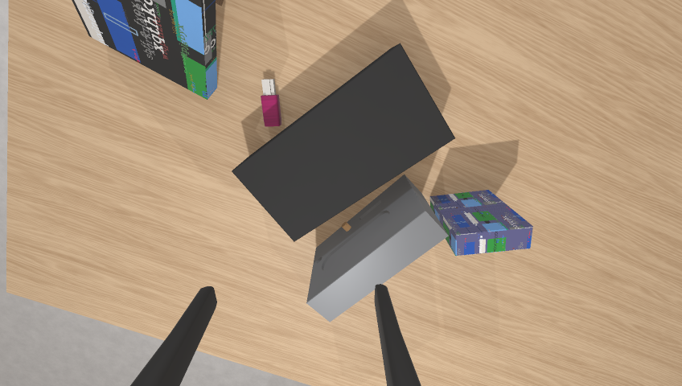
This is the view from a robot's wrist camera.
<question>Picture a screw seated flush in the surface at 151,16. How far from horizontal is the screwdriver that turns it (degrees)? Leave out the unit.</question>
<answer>47</answer>
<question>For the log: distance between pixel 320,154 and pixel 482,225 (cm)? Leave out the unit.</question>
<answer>16</answer>
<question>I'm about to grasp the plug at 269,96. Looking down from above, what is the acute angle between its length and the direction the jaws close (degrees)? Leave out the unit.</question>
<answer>88</answer>
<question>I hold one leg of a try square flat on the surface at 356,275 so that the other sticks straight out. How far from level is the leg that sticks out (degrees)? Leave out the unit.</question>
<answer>90</answer>
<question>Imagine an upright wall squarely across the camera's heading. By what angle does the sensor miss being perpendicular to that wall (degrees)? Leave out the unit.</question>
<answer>22</answer>
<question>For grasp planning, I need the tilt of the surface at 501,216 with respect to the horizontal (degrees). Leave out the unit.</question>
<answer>90</answer>
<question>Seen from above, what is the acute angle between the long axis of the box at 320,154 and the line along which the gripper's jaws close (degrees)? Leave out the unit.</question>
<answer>35</answer>
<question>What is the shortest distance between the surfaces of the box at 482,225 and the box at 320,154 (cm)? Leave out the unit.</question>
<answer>6</answer>
